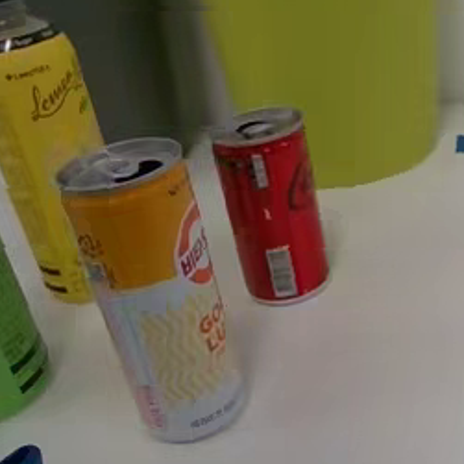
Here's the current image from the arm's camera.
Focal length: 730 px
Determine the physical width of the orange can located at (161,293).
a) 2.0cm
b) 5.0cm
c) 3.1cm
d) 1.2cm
b) 5.0cm

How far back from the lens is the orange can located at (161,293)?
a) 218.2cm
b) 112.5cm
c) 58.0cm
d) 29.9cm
d) 29.9cm

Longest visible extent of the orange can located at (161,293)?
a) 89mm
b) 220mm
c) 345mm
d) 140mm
d) 140mm

